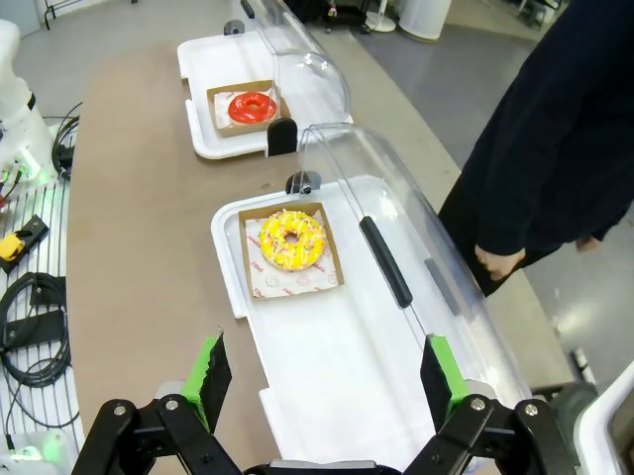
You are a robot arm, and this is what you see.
> How far away from the viewer does the yellow donut located at <291, 239> sit? (in mm)
Approx. 517 millimeters.
> Which sits closer to the camera, the point at <292, 437> or the point at <405, 334>, in this frame?
The point at <292, 437>.
> Does the point at <329, 21> sit beyond the 1000 millimeters mark from the camera? (yes/no)
Yes.
> depth check: the point at <174, 37> beyond the point at <612, 142>? (yes/no)
Yes.
